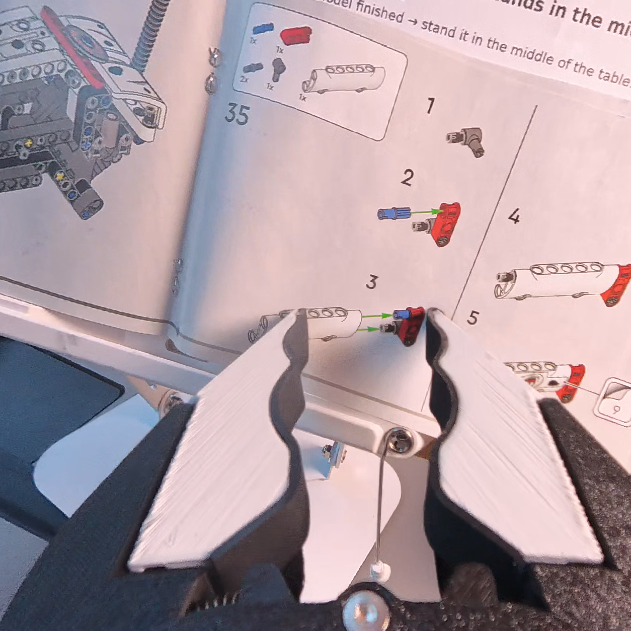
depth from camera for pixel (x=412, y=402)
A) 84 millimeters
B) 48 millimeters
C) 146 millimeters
C
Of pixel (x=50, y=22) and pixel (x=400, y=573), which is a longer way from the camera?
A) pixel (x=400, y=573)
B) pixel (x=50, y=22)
A
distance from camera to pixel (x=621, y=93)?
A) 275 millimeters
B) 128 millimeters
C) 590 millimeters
B
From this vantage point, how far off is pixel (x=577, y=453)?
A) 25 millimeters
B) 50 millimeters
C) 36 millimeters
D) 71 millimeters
D
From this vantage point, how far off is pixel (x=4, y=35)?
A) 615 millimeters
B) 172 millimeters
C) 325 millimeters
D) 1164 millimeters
B
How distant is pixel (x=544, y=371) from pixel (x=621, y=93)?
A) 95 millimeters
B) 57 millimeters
A
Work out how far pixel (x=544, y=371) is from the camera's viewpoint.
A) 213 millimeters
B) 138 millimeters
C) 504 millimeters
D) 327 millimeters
B
